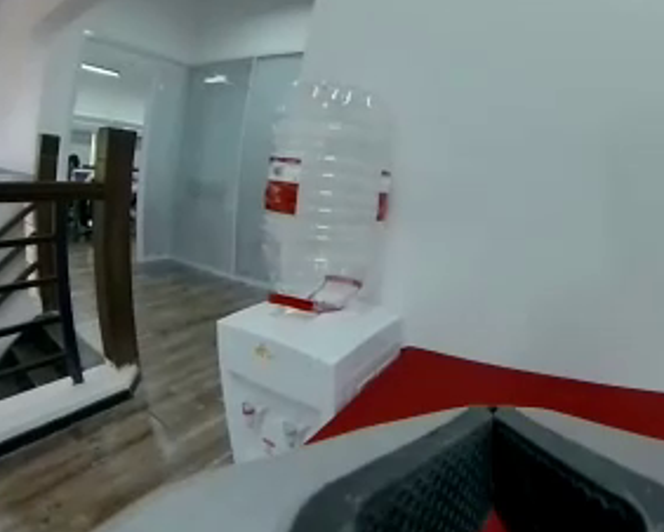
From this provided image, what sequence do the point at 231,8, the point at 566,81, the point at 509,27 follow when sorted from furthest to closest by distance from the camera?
1. the point at 231,8
2. the point at 509,27
3. the point at 566,81

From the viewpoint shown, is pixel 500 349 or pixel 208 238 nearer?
pixel 500 349

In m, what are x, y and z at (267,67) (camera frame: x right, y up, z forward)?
(-0.824, 2.105, 3.755)

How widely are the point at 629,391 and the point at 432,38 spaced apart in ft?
3.09

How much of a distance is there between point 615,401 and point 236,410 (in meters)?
0.81

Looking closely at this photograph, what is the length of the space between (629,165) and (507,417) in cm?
71.1

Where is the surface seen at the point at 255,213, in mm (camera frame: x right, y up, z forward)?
(-827, 553, 4020)

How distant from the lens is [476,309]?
74.9cm

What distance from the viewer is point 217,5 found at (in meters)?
4.08

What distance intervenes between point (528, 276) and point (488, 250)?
0.10 m

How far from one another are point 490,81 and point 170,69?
4.79m

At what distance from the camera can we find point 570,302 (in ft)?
2.04

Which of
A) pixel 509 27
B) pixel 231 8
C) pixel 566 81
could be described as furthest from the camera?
pixel 231 8

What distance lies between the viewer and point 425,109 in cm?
75.4

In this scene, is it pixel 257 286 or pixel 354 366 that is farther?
pixel 257 286

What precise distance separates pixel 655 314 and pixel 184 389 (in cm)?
223.9

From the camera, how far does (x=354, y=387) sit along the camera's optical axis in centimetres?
68.3

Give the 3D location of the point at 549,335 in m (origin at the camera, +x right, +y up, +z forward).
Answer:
(0.452, -0.163, 0.660)

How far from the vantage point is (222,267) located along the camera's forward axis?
4.44 metres

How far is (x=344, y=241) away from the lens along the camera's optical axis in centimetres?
71.0

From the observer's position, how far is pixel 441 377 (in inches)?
28.32

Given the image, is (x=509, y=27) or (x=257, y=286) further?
(x=257, y=286)

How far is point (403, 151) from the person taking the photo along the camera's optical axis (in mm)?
797
